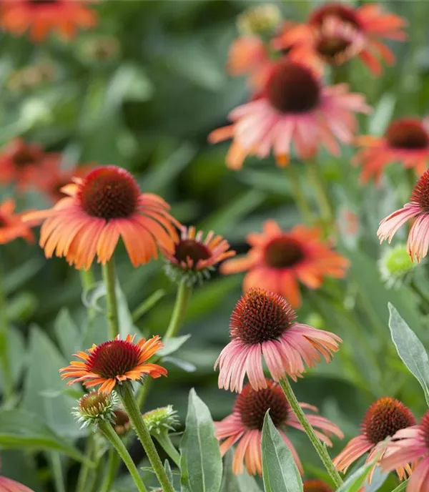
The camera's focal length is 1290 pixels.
Question: I'm wondering whether the flower center disc located at <260, 317> is less wide than 2 inches. Write 1 for yes and 0 for no.
Answer: 1

Question: How far is the flower center disc located at <260, 317> away from the green leaf located at <173, 345>?
Answer: 3.7 inches.

Question: What is the maximum extent of the orange coneflower located at <106, 220>?
Answer: 3.1 inches.

